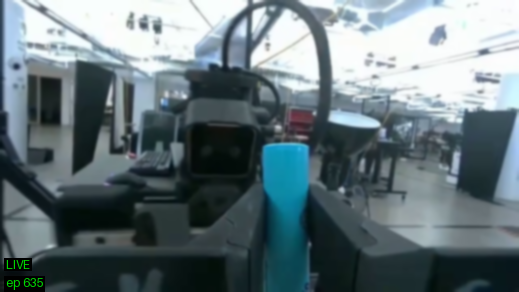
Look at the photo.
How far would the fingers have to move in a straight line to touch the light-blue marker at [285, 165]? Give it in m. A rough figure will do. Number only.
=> 0.02
